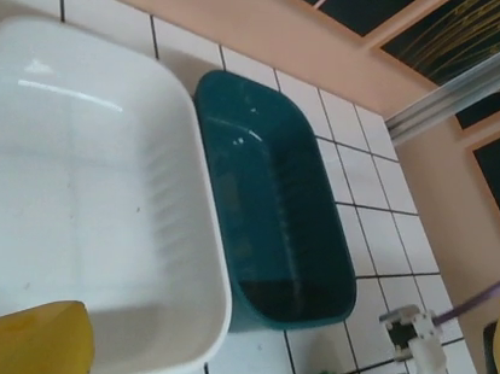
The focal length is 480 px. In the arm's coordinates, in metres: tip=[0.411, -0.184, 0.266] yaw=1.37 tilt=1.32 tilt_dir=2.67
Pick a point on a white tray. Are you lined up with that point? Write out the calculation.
White tray: at (82, 198)
Spot straight below the gripper: below the picture
Gap right in the picture ~ 0.033 m
Gap up in the picture ~ 0.179 m
Picture right, in the arm's axes = (cos(yaw), sin(yaw)) = (cos(1.37), sin(1.37)) = (0.199, 0.980)
Picture up, in the arm's axes = (-sin(yaw), cos(yaw)) = (-0.980, 0.199)
Move = gap right * picture right + gap up * picture up = 0.033 * (0.199, 0.980) + 0.179 * (-0.980, 0.199) = (-0.169, 0.068) m
New position = tip + move = (0.411, -0.184) + (-0.169, 0.068) = (0.242, -0.116) m
Length of the move = sqrt((-0.169)**2 + 0.068**2) = 0.182 m
Lined up (within 0.02 m)? 0.182 >= 0.02, so no
